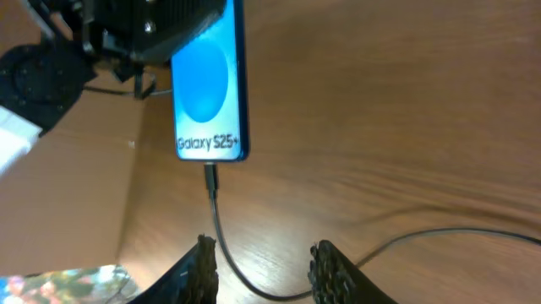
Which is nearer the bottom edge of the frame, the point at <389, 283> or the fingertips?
the point at <389, 283>
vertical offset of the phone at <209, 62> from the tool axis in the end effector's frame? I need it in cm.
up 5.0 cm
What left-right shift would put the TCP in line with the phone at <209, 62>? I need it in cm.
left 4.0 cm
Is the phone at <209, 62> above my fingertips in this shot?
yes
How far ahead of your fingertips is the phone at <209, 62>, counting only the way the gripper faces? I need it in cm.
11.7 cm
